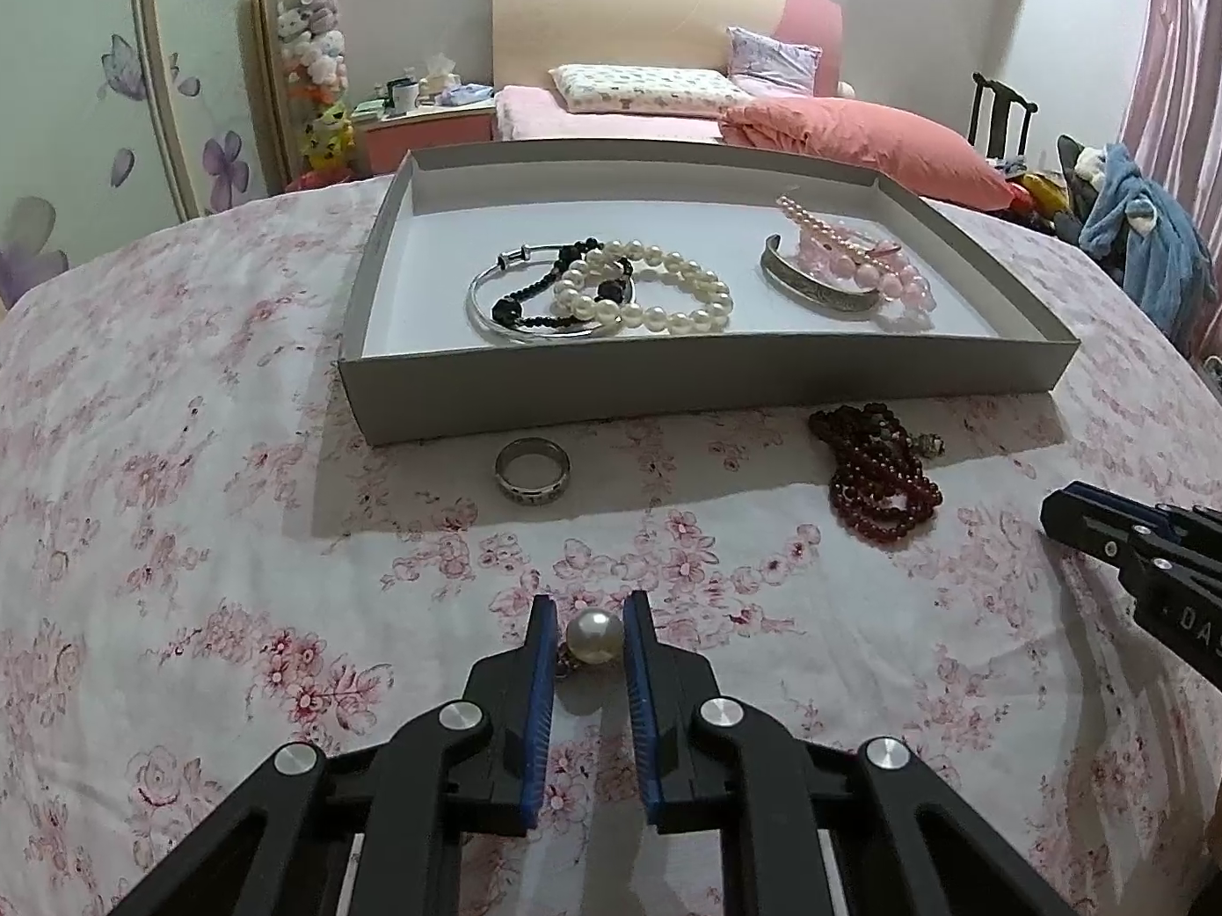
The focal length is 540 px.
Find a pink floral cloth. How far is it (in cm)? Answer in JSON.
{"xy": [159, 563], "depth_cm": 12.9}
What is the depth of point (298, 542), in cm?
13.9
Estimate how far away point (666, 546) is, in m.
0.146
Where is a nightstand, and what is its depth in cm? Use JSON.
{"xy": [383, 139], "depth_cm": 150.9}
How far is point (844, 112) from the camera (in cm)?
100.0
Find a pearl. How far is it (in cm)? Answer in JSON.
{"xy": [593, 635], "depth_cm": 12.0}
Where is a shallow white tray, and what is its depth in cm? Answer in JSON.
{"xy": [423, 373], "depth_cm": 14.4}
